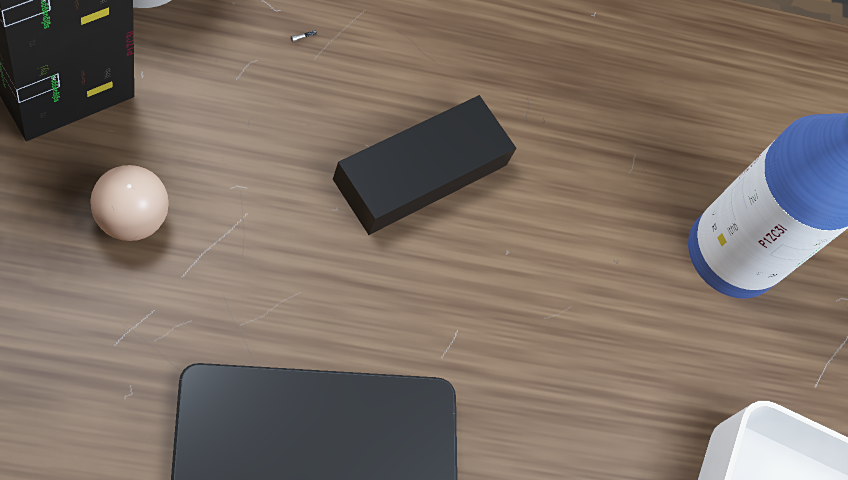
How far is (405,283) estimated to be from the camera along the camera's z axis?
2.344ft

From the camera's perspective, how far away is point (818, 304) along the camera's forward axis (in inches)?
30.28

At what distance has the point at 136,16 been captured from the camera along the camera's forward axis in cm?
75.0

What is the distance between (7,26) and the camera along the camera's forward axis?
23.37 inches

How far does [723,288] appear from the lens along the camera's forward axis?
752 millimetres

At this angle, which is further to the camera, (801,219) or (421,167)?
(421,167)

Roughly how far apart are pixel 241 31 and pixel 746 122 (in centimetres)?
34.5

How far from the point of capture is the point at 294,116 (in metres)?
0.744

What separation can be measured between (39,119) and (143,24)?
0.331 feet

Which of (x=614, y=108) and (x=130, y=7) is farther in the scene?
(x=614, y=108)

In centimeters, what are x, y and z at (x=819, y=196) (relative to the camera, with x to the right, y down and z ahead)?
(21.3, -2.3, 64.3)

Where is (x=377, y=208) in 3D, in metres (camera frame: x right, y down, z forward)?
(-0.027, -0.019, 0.704)

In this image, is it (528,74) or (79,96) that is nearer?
(79,96)

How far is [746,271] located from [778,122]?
0.483ft

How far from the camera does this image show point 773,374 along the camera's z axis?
29.20 inches

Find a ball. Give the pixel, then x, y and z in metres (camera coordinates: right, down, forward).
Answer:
(129, 203), at (-0.161, -0.020, 0.654)

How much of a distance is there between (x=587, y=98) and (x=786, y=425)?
24.8 centimetres

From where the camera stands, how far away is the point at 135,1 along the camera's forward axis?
74.5cm
